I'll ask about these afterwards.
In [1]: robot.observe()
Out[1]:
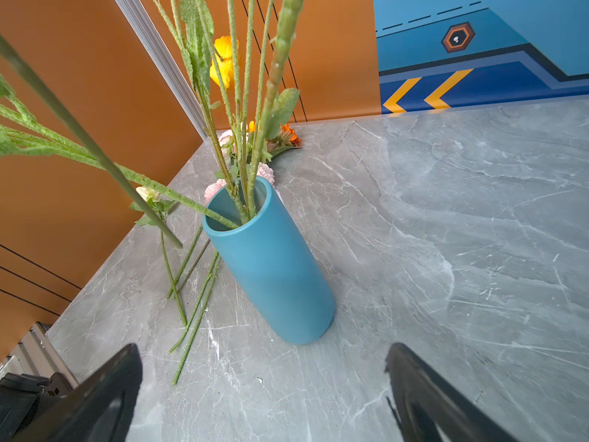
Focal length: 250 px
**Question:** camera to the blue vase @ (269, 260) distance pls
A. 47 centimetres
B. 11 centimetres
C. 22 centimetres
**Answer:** C. 22 centimetres

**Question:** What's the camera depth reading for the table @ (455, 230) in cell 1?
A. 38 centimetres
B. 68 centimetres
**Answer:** A. 38 centimetres

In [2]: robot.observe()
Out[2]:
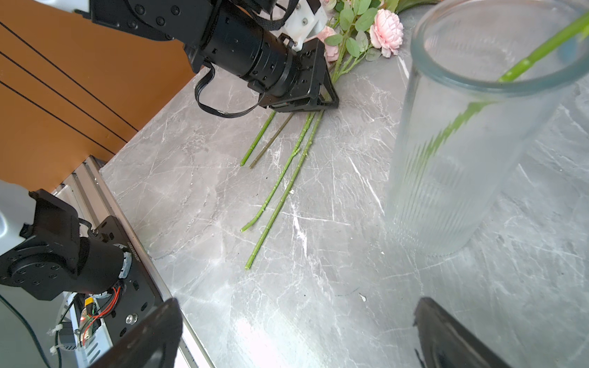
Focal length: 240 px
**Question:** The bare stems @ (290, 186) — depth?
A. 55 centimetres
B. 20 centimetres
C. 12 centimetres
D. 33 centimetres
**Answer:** D. 33 centimetres

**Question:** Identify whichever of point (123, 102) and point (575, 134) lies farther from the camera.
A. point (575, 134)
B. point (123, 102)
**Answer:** B. point (123, 102)

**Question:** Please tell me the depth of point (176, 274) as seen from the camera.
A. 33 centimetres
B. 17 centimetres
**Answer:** A. 33 centimetres

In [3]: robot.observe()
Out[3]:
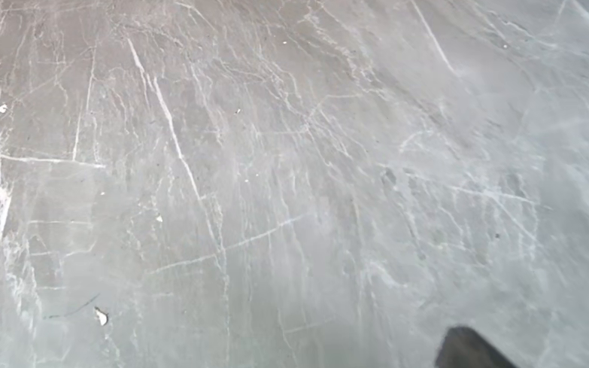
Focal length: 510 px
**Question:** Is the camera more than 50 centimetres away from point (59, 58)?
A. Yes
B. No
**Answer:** B. No

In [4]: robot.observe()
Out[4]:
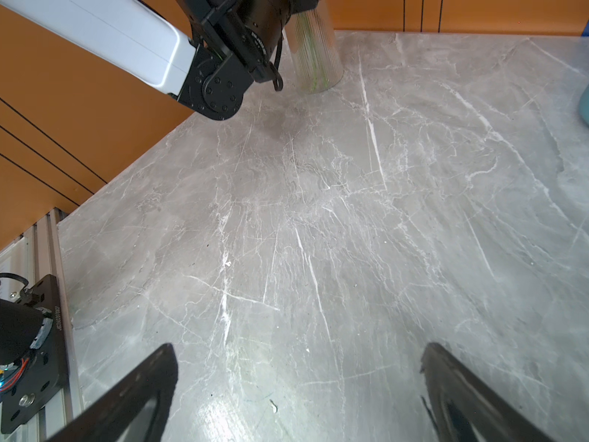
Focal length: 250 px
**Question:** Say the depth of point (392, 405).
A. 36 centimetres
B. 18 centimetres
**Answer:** B. 18 centimetres

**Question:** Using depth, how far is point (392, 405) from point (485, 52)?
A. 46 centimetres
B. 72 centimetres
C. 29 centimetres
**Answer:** A. 46 centimetres

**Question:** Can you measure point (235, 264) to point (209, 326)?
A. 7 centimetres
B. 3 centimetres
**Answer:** A. 7 centimetres

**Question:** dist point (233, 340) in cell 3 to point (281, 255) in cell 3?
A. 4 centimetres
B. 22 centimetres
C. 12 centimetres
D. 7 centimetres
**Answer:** A. 4 centimetres

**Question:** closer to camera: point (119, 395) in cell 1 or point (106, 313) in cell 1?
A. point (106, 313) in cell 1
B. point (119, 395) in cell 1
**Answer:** B. point (119, 395) in cell 1

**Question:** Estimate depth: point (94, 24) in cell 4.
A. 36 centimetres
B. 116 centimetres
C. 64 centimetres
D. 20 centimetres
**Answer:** D. 20 centimetres

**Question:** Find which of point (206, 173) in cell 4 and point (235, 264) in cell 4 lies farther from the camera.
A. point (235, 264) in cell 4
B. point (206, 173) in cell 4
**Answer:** B. point (206, 173) in cell 4

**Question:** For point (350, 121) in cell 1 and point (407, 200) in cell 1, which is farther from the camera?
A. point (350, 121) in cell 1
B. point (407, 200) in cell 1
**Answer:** A. point (350, 121) in cell 1

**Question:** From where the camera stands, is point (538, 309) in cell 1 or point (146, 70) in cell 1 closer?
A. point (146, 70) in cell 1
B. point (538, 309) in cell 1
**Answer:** B. point (538, 309) in cell 1

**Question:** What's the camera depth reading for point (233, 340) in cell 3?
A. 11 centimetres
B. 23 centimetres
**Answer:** B. 23 centimetres

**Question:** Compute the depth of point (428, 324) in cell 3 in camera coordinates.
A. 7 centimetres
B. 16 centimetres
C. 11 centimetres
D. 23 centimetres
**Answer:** D. 23 centimetres

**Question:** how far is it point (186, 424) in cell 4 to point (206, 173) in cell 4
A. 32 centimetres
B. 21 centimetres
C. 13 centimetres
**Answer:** A. 32 centimetres

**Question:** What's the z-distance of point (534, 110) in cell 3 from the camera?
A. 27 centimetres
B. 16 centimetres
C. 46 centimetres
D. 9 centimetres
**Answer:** A. 27 centimetres

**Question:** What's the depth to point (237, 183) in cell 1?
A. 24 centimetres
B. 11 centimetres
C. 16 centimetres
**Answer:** A. 24 centimetres

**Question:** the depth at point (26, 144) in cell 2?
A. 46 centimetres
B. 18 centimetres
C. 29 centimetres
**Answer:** A. 46 centimetres

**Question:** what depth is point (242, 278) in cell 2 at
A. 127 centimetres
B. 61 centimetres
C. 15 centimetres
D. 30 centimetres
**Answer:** D. 30 centimetres

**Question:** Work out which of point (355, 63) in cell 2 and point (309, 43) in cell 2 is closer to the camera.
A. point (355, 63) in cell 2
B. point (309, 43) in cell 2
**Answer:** B. point (309, 43) in cell 2

